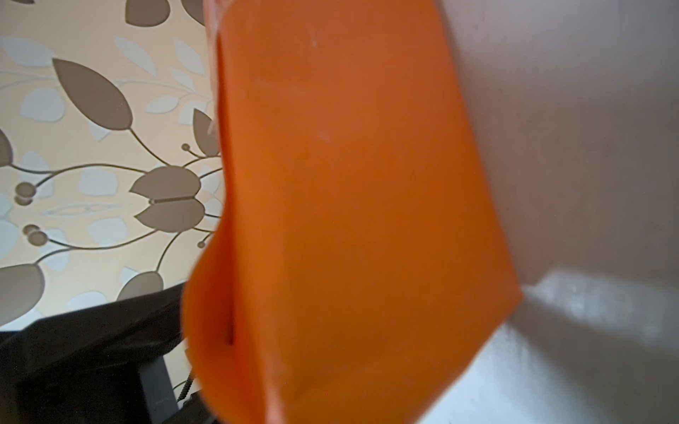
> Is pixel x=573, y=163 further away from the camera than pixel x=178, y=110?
no
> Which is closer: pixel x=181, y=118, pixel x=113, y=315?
pixel x=113, y=315
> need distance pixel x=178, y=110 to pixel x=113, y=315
628mm
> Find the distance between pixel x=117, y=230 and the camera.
536mm
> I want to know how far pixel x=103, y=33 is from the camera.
507mm
